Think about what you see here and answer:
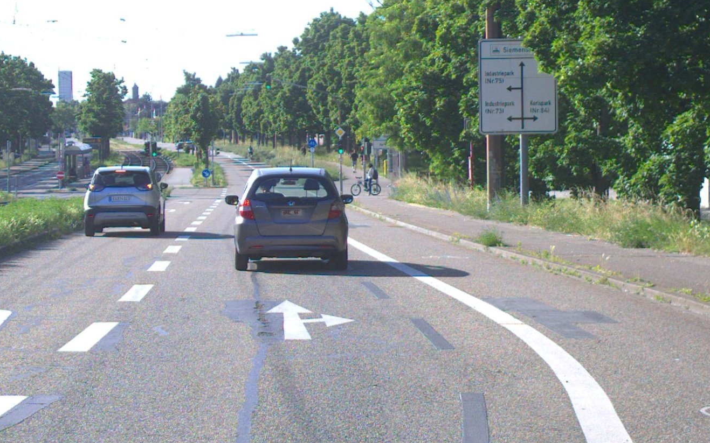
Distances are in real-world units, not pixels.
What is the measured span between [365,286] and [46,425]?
11653 mm

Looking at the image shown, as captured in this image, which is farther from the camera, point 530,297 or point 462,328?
point 530,297

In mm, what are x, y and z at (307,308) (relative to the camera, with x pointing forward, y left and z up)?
(19385, 499, -902)

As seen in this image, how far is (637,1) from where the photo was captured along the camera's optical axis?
30.8 metres

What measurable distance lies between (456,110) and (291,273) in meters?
40.9

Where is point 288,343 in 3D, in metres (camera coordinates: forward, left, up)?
(15.78, 0.56, -1.03)

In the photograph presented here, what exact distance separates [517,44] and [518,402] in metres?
38.7

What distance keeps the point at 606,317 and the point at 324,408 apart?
23.3 feet

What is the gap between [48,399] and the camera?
12.1 metres

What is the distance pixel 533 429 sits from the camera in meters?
10.8

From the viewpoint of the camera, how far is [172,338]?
52.9 feet

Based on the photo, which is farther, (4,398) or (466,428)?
(4,398)

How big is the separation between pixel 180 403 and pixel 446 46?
5569 cm

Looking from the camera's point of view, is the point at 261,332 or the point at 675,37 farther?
the point at 675,37

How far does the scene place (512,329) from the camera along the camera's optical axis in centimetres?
1686

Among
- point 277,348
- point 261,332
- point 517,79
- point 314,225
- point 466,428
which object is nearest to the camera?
point 466,428

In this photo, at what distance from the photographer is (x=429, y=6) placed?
2873 inches

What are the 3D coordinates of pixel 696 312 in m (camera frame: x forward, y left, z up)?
(18.72, -3.43, -0.91)

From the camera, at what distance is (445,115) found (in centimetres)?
6617

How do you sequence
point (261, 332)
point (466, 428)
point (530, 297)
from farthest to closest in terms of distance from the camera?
point (530, 297) > point (261, 332) > point (466, 428)

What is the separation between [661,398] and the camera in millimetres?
12273

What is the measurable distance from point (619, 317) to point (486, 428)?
7.65 metres

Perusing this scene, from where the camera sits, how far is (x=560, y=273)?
81.6ft
